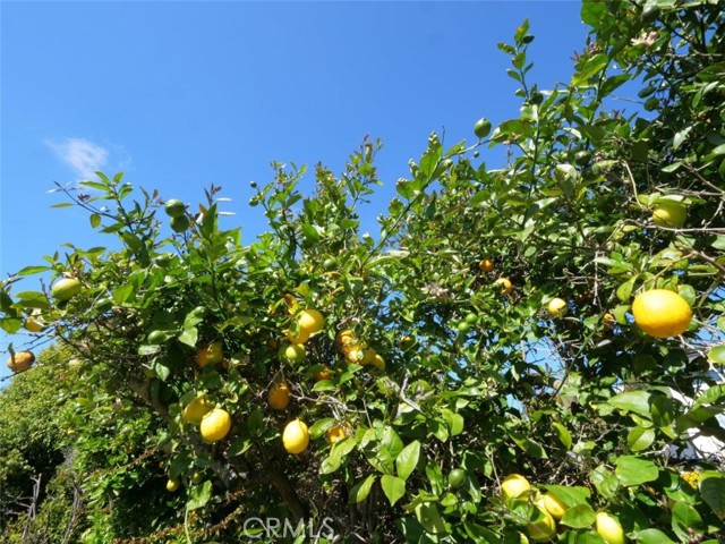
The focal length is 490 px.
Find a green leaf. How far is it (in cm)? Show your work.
Pixel: (570, 494)
Opposite edges: (543, 486), (588, 499)
Size in the image = √((588 - 543)² + (499 - 486)²) = 47 px
Real size ≈ 7.0 cm
Depth = focal length × real size / size in the image = 490 × 7.0 / 47 = 73.0 cm
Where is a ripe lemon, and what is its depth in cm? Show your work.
Pixel: (662, 313)
Opposite edges: (632, 305), (690, 320)
Size in the image = √((690 - 632)² + (320 - 305)²) = 60 px
Real size ≈ 8.2 cm
Depth = focal length × real size / size in the image = 490 × 8.2 / 60 = 67.0 cm
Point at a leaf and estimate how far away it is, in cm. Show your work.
Pixel: (634, 470)
Opposite edges: (615, 468), (658, 474)
Size in the image = √((658 - 615)² + (474 - 468)²) = 43 px
Real size ≈ 6.0 cm
Depth = focal length × real size / size in the image = 490 × 6.0 / 43 = 68.4 cm
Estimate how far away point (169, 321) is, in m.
0.823
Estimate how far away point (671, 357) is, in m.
0.847
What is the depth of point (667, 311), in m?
0.665
